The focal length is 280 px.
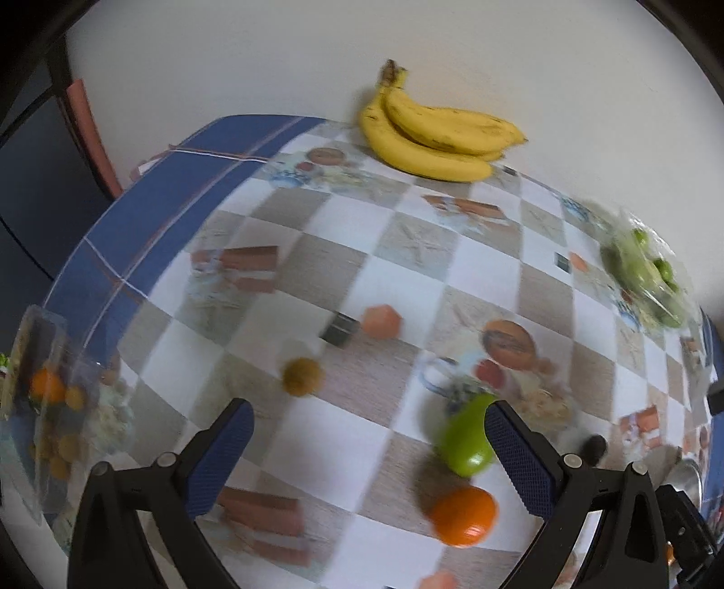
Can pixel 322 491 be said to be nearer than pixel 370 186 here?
Yes

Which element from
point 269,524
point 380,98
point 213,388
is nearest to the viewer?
point 269,524

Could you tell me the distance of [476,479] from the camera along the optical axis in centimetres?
15.8

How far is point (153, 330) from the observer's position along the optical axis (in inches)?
7.67

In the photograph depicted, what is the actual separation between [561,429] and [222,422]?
231 mm

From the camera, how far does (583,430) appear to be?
6.67 inches

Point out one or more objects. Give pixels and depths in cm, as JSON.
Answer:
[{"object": "orange", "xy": [464, 517], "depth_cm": 11.7}, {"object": "loose green fruit", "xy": [466, 435], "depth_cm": 14.3}]

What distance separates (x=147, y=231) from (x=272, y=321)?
0.755 feet

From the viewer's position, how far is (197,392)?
0.17 meters

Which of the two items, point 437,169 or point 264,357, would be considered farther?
point 437,169

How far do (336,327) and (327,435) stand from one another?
7.8cm

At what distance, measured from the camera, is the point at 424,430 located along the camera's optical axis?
0.17 meters

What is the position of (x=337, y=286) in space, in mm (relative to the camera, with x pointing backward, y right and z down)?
(-220, -24, -26)

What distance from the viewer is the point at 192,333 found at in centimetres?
19.6

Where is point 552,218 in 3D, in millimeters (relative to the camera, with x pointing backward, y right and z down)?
(-284, 239, -130)

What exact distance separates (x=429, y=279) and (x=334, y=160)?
0.20 metres

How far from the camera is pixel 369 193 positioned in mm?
273

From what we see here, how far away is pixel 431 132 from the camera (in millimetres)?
254
